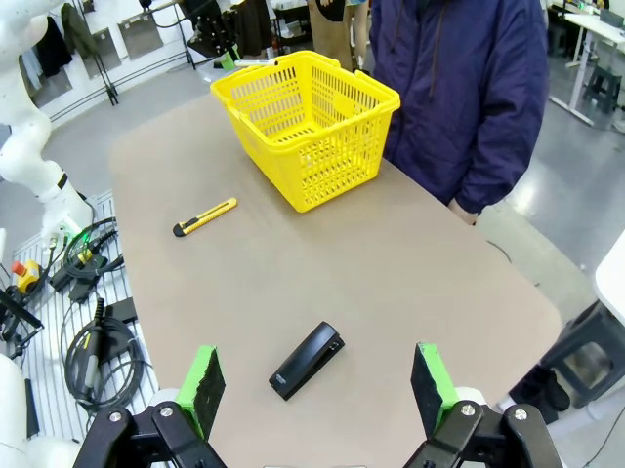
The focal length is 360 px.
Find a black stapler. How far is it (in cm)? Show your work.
Pixel: (308, 360)
Endpoints: (275, 391), (336, 330)
Size in the image = sqrt((336 - 275)^2 + (391 - 330)^2) = 86 px
Real size ≈ 11.5 cm
Distance = focal length * real size / size in the image = 360 * 11.5 / 86 = 48.1 cm
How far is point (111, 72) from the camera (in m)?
3.311
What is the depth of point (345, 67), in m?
2.144
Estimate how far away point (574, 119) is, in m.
2.350
